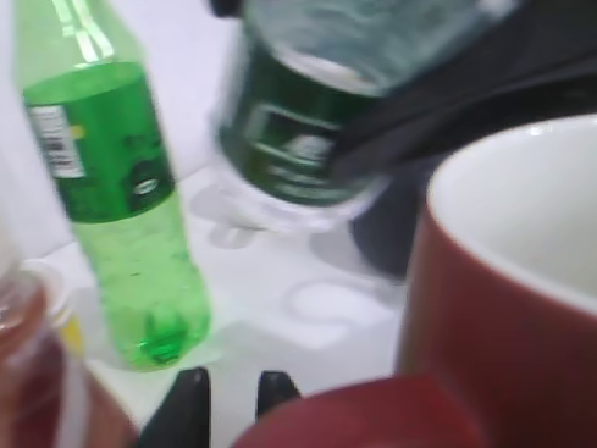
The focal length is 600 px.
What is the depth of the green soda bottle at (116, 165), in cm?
27.2
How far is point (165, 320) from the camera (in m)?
0.309
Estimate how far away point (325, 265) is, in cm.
37.4
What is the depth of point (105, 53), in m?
0.256
